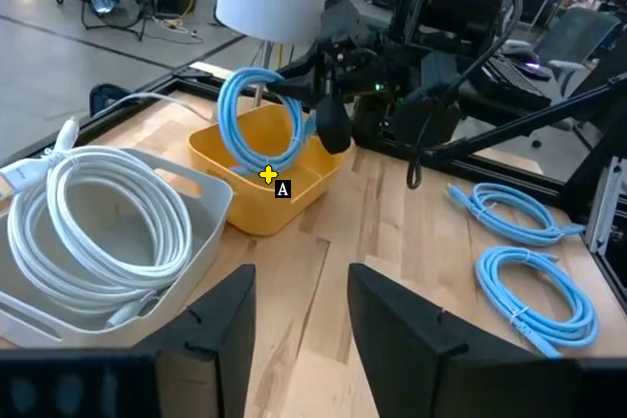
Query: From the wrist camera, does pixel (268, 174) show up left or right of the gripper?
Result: That's left.
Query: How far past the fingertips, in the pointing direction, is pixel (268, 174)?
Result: 34.7 cm from the fingertips.
